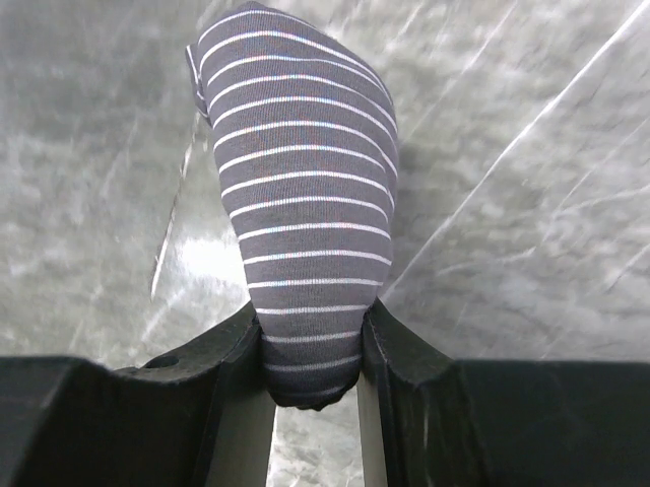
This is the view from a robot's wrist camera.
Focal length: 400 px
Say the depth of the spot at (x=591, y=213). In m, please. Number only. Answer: 0.179
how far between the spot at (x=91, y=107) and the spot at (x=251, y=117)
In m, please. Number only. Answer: 0.166
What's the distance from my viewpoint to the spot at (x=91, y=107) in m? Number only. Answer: 0.213
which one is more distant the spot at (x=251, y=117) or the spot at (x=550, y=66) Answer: spot at (x=550, y=66)
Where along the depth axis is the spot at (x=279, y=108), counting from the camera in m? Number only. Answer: 0.095
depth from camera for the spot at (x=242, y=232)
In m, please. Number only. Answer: 0.101
